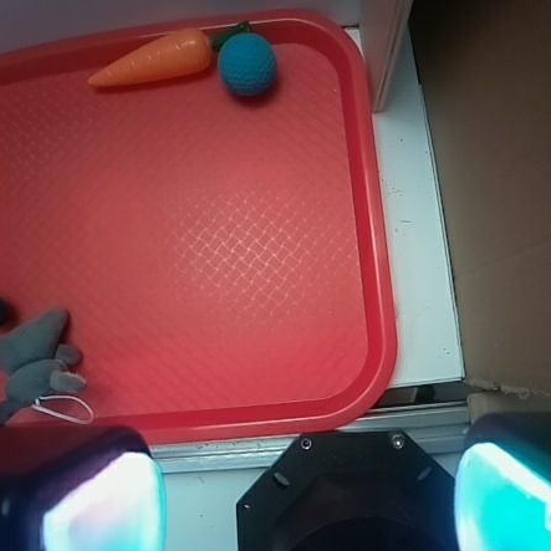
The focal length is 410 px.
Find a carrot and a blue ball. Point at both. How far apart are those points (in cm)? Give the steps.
Carrot: at (152, 59), depth ≈ 28.8 cm
Blue ball: at (248, 64), depth ≈ 27.4 cm
Difference across the image ≈ 7.3 cm
Depth difference = 28.8 - 27.4 = 1.4 cm
Distance = sqrt(difference across the image^2 + depth difference^2) = sqrt(7.3^2 + 1.4^2) = 7.4 cm
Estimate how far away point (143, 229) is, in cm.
30.0
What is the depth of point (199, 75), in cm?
30.9
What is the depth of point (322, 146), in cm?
30.2
